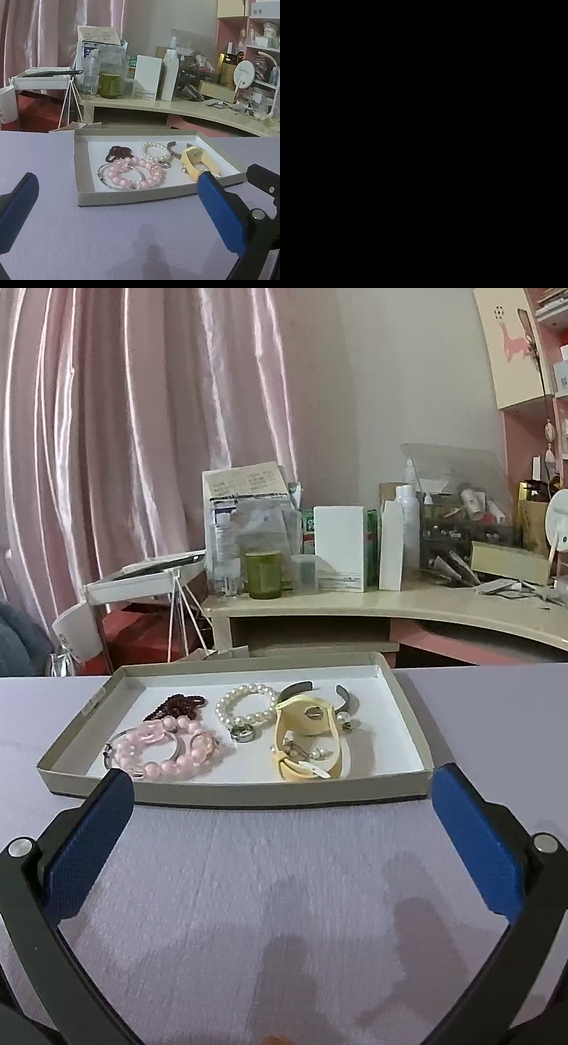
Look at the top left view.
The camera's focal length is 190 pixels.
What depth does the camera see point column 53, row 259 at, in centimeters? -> 15.3
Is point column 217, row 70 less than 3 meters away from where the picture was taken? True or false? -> True.
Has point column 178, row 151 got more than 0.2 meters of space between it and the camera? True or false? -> True.
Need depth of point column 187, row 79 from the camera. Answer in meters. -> 1.047
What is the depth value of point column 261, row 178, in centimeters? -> 14.1
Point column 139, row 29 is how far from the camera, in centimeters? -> 98.5
